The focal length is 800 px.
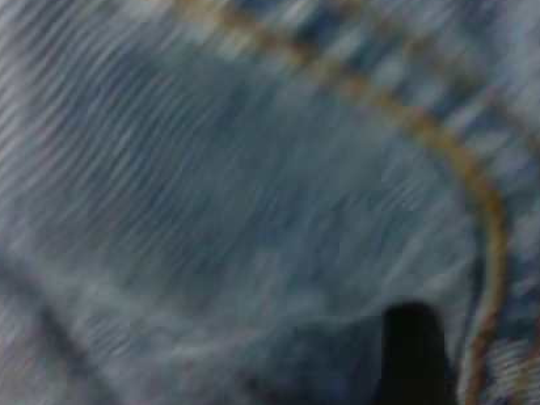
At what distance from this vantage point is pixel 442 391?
3.89 inches

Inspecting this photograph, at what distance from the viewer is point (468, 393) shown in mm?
135

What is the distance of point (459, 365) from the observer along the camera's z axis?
0.131m

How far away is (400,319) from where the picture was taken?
11.9 cm

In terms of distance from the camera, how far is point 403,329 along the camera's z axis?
115mm
